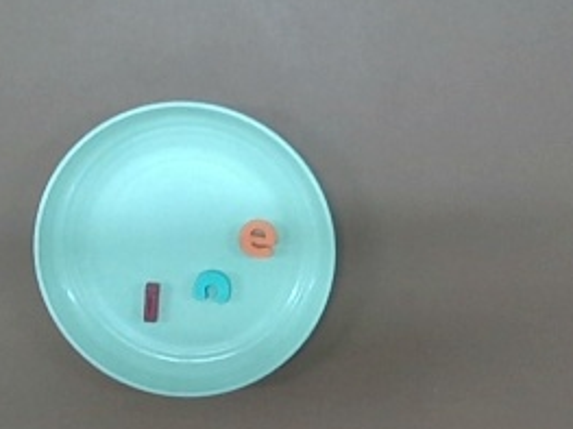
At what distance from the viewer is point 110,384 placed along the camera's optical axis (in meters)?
0.595

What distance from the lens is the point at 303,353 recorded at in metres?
0.593

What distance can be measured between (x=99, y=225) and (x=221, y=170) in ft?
0.298

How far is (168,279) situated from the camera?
1.900 ft

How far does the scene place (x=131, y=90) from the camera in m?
0.567

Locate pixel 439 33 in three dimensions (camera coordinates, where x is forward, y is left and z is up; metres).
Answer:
(0.562, -0.101, 0.119)

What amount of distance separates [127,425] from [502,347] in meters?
0.272

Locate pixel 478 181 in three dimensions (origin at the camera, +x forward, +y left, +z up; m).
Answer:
(0.576, -0.131, 0.022)

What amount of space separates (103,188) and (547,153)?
11.87 inches

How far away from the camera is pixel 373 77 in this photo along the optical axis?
56.6 cm

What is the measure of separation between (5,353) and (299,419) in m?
0.213

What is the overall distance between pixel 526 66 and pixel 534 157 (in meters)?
0.062

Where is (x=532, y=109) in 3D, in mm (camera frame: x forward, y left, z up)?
(569, -166, 70)

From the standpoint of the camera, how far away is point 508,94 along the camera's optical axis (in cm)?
56.7

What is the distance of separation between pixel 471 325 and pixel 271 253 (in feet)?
0.493

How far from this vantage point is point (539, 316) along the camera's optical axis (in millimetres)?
589

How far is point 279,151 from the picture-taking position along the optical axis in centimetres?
55.5

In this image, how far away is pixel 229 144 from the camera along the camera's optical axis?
565mm
